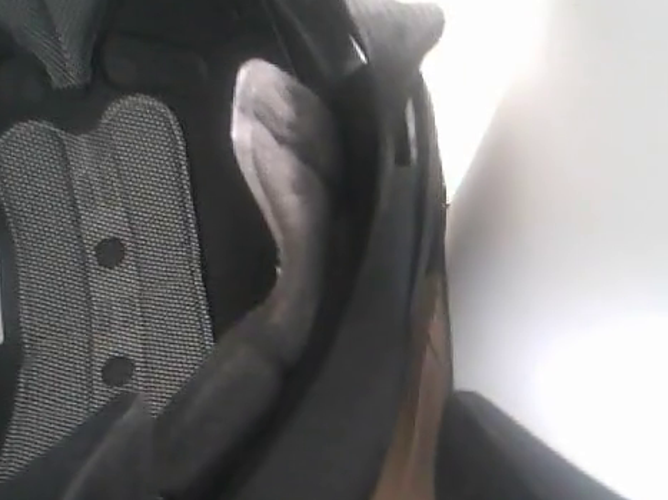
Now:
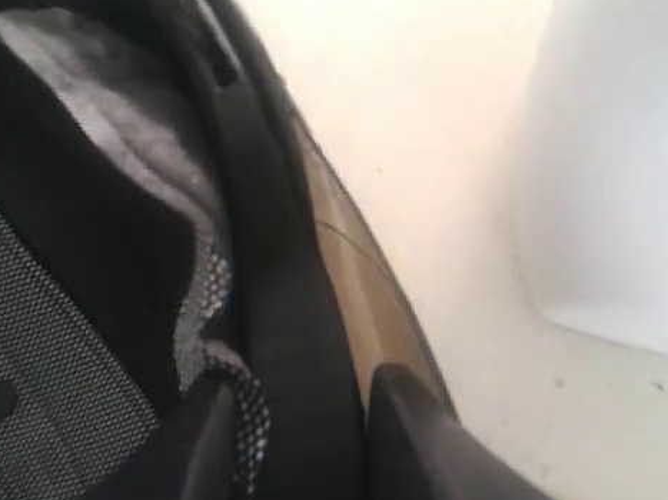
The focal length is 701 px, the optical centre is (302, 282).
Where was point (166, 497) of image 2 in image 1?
on the gripper
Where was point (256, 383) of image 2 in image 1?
moved
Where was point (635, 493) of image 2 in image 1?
out of view
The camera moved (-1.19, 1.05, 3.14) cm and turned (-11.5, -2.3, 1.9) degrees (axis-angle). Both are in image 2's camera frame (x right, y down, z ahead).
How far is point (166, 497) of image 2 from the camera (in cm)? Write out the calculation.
In image 1: it moves with the camera, so can't triangulate
Depth by eye: about 7.9 cm
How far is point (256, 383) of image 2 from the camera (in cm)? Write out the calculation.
In image 1: it moved, so can't triangulate
Depth by eye: about 12.0 cm
